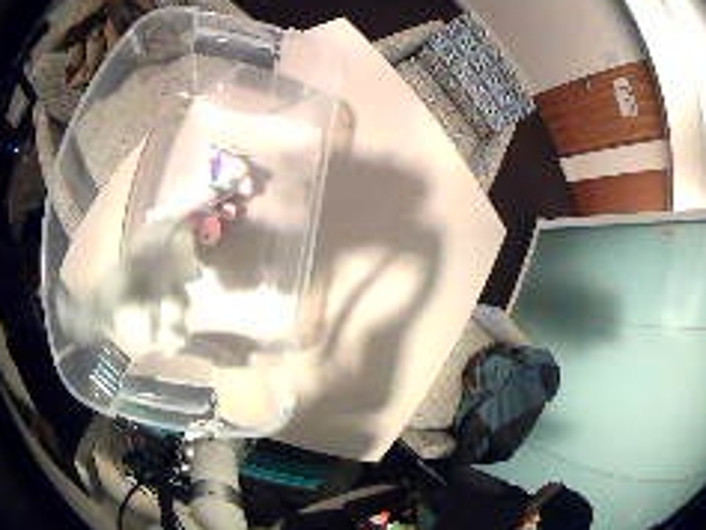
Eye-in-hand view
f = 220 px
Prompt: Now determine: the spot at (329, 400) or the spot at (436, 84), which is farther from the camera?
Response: spot at (436, 84)

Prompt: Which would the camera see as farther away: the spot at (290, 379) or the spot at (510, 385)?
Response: spot at (510, 385)

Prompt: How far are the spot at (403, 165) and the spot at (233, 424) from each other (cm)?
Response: 54.3

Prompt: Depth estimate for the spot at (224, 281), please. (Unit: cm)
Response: 32.0

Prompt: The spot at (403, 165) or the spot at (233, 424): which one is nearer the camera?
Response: spot at (233, 424)

